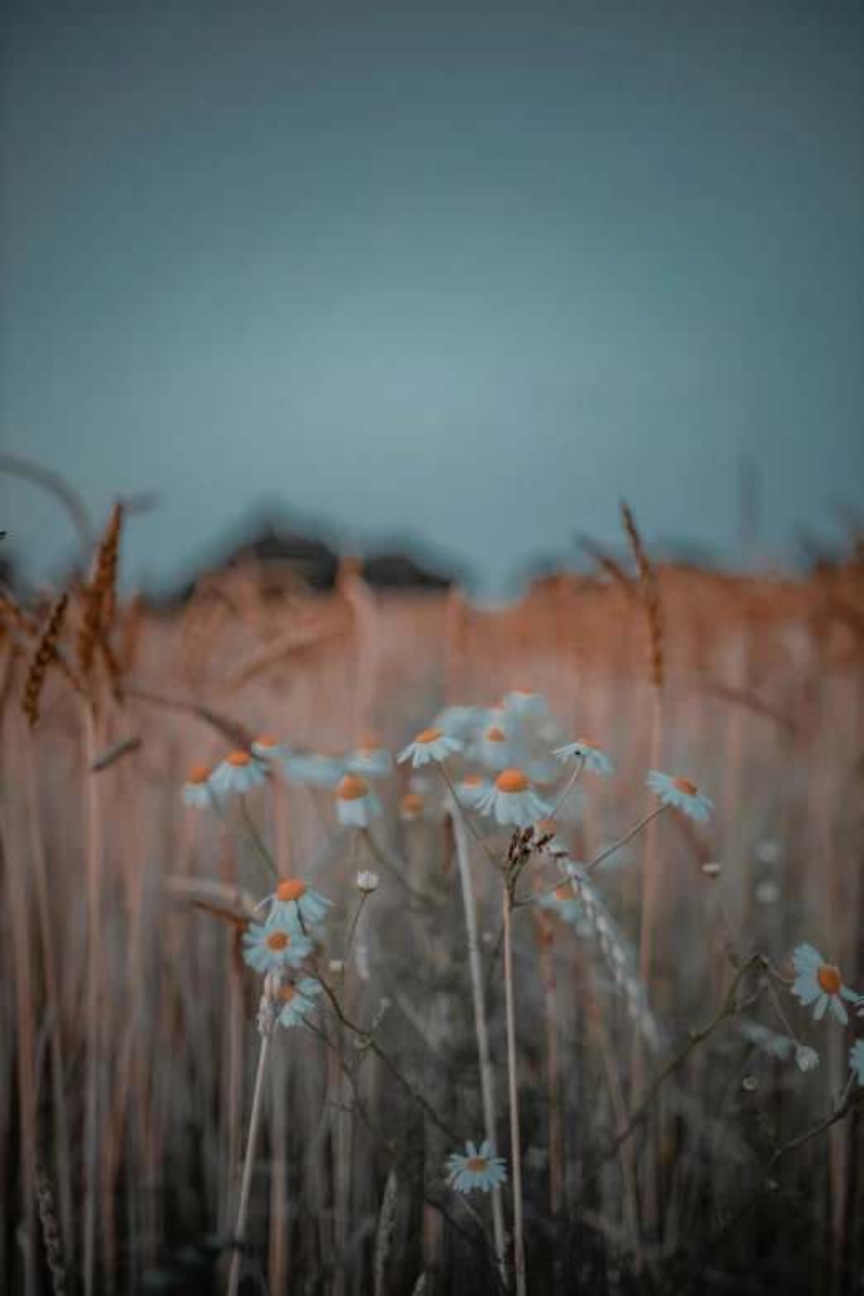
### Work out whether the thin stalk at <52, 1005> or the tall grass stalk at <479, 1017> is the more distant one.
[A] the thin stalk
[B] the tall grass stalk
A

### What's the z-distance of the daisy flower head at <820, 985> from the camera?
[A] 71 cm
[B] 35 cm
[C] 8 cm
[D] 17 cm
B

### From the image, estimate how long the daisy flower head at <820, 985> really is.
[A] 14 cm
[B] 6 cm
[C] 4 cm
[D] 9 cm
C

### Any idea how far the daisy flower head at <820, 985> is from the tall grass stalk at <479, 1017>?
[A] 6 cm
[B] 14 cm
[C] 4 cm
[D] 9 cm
B

